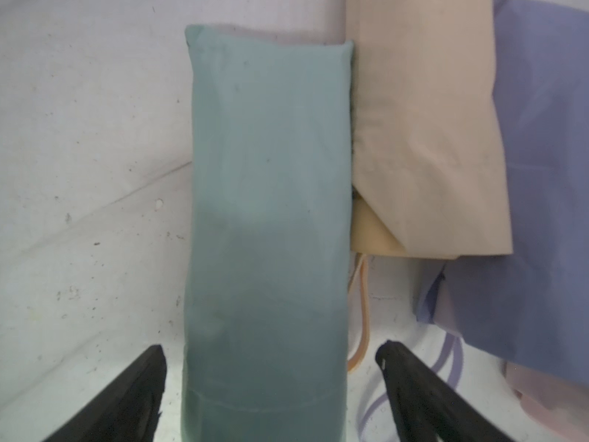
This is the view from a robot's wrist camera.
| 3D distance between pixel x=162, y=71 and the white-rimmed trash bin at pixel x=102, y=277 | Not in view |
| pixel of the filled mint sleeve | x=267, y=191 |
